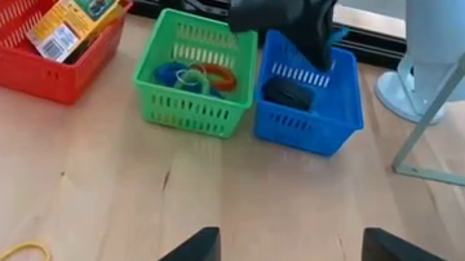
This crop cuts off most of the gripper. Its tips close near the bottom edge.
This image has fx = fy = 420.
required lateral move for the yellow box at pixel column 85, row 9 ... Left
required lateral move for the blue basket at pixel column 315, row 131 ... Right
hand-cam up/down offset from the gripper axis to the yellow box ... Up 64mm
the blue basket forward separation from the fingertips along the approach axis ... 329mm
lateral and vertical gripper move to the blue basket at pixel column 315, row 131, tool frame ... Right 49mm, then down 56mm
